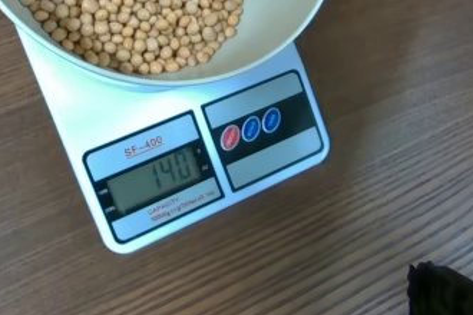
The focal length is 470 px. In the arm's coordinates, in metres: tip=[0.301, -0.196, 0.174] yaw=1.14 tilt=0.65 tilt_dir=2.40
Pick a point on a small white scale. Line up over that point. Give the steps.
Small white scale: at (178, 149)
Spot straight below the gripper: (134, 228)
Error right in the image ≈ 0.023 m
Error up in the image ≈ 0.045 m
Image right, in the arm's axes = (cos(yaw), sin(yaw)) = (cos(1.14), sin(1.14)) = (0.418, 0.909)
Image up, in the arm's axes = (-sin(yaw), cos(yaw)) = (-0.909, 0.418)
Move = error right * image right + error up * image up = 0.023 * (0.418, 0.909) + 0.045 * (-0.909, 0.418) = (-0.031, 0.040) m
Goal = tip + move = (0.301, -0.196) + (-0.031, 0.040) = (0.270, -0.156) m
Length of the move = sqrt((-0.031)^2 + 0.040^2) = 0.051 m
Lined up before moving (within 0.02 m)? 0.051 >= 0.02, so no
